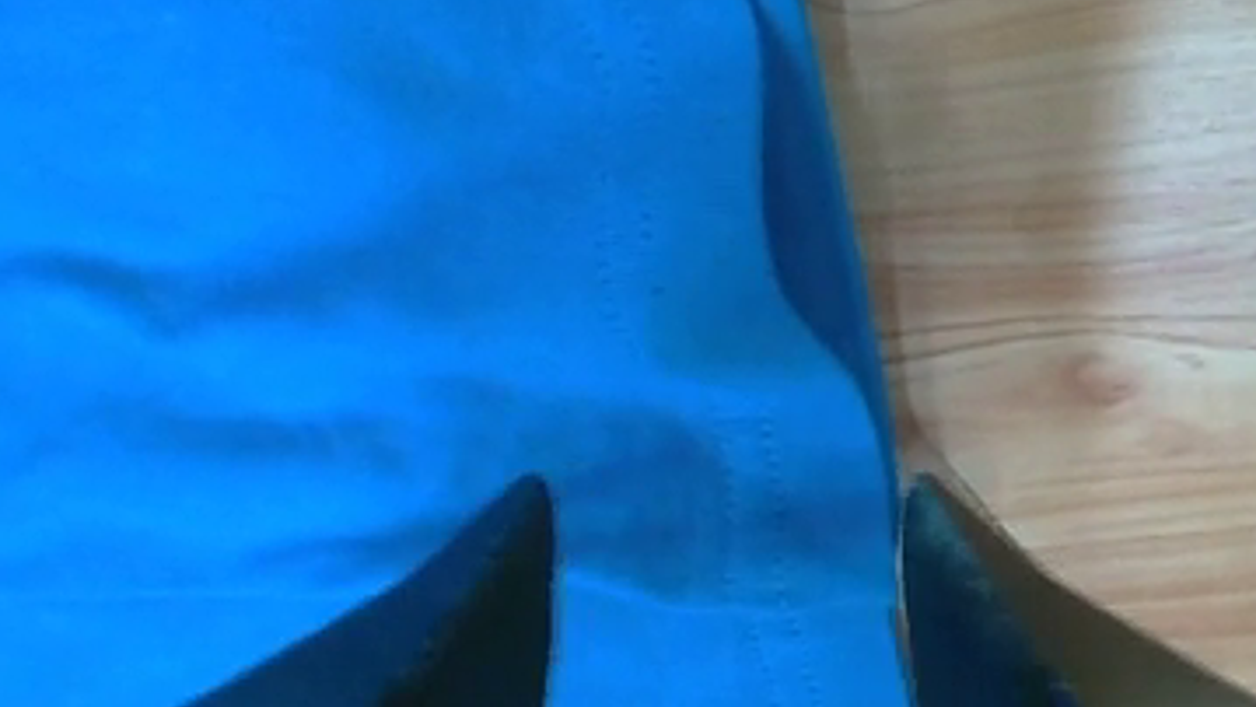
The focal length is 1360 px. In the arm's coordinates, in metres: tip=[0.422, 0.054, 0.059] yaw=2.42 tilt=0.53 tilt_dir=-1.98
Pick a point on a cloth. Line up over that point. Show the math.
Cloth: pixel (131, 250)
Spot straight below the gripper: (778, 386)
Gap right in the image ≈ -0.093 m
Gap up in the image ≈ 0.014 m
Image right, in the arm's axes = (cos(yaw), sin(yaw)) = (cos(2.42), sin(2.42)) = (-0.751, 0.661)
Image up, in the arm's axes = (-sin(yaw), cos(yaw)) = (-0.661, -0.751)
Move = gap right × image right + gap up × image up = -0.093 × (-0.751, 0.661) + 0.014 × (-0.661, -0.751) = (0.061, -0.072) m
Goal = tip + move = (0.422, 0.054) + (0.061, -0.072) = (0.483, -0.018) m
Length of the move = √(0.061² + (-0.072)²) = 0.094 m
Already lined up (within 0.02 m)? 0.094 ≥ 0.02, so no
